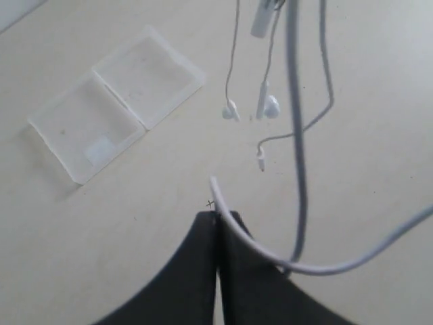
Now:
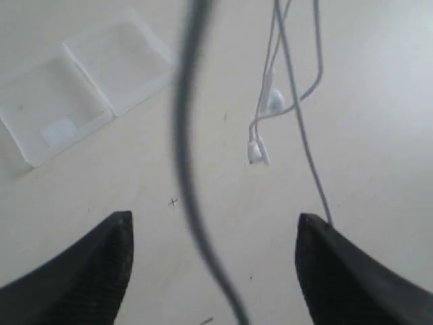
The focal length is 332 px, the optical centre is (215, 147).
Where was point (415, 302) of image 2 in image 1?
on the gripper
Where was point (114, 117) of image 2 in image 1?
[146, 131]
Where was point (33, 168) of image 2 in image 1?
[80, 185]
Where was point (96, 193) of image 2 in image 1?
[138, 204]
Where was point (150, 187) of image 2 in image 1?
[186, 194]
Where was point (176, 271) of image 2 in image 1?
hidden
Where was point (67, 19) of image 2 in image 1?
[93, 43]
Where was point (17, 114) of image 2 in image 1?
[60, 137]
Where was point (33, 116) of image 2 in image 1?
[74, 138]
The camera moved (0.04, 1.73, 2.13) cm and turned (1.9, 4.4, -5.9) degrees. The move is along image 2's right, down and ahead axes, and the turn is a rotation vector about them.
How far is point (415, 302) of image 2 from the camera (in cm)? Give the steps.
Same point in image 1: it moves with the camera, so can't triangulate
Depth ≈ 6.8 cm
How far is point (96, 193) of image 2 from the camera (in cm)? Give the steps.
Same point in image 1: (138, 204)
Lens distortion: small
With the camera's turn undone = (138, 204) rotated by (-1.9, -4.4, 5.9) degrees = (104, 207)
Disparity in y = 207 - 193 = 14 px
Pixels from centre = 207 - 147 = 60 px
Depth = (focal length × move down - pixels from centre × move ahead) / disparity = (332 × 1.73 - 60 × 2.13) / 14 = (574.36 - 127.8) / 14 = 446.56 / 14 = 31.9 cm
